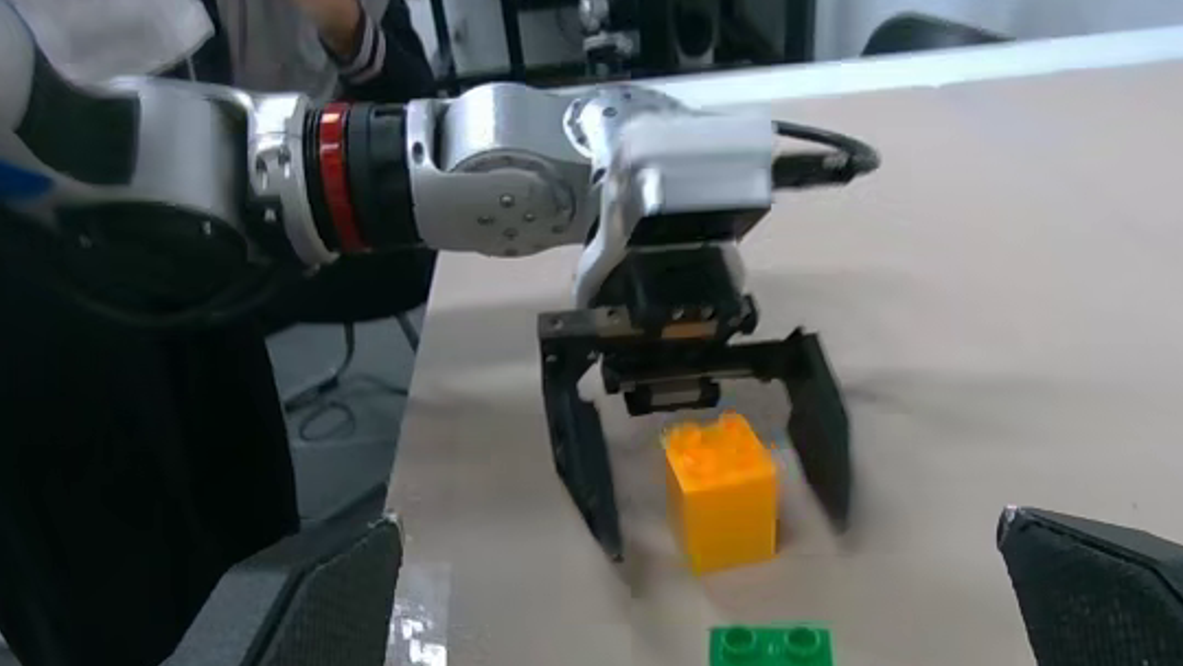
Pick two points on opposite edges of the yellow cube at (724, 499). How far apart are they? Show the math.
True span ≈ 4.7 cm
Edges: (709, 424), (737, 564)
Apparent span = √((737 - 709)² + (564 - 424)²) = 143 px
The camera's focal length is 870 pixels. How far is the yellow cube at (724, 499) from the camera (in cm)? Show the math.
Depth = focal length × true span / apparent span = 870 × 4.7 / 143 = 28.6 cm
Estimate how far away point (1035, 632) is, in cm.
9.5
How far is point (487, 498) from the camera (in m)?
0.333
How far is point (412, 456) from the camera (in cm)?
36.1
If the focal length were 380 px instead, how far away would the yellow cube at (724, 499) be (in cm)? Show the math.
Depth = focal length × true span / apparent span = 380 × 4.7 / 143 = 12.5 cm
